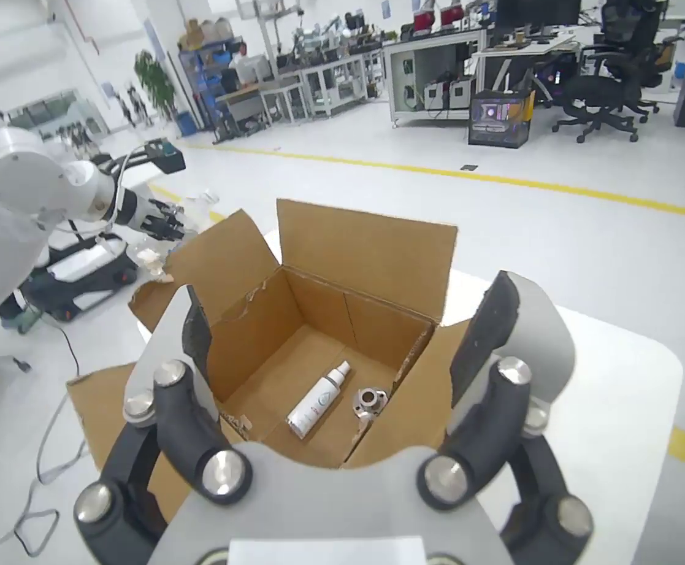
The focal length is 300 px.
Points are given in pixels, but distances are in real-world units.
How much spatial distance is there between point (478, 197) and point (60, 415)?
8.845 feet

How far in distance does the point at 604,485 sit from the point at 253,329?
1.785 ft

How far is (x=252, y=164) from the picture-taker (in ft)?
12.134

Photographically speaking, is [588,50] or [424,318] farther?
[588,50]

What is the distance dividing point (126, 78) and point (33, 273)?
233.13 inches

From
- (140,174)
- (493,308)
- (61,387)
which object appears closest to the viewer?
(493,308)

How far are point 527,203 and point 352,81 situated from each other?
4291mm

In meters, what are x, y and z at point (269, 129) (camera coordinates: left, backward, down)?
(1.299, -5.010, -2.638)

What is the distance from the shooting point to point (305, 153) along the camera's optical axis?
11.858 feet

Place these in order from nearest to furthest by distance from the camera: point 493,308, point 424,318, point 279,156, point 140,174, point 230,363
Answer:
point 493,308 → point 424,318 → point 230,363 → point 140,174 → point 279,156

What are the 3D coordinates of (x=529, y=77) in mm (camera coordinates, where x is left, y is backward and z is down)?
(-1779, -2636, -1950)

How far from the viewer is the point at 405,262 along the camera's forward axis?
0.373 meters

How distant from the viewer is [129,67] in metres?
5.405

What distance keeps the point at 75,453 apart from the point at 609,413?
176.1cm

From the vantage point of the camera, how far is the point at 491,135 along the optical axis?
2620 millimetres

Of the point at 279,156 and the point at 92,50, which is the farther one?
the point at 92,50

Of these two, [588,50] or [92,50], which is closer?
[588,50]

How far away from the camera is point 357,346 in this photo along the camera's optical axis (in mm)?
541

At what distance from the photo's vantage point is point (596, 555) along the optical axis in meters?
0.285

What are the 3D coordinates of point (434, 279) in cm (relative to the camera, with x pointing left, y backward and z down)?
(-10.7, -35.1, -0.2)

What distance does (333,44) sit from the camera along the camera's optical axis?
4.443 meters

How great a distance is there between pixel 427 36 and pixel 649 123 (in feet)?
7.657

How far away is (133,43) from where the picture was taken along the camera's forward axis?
5.259 meters
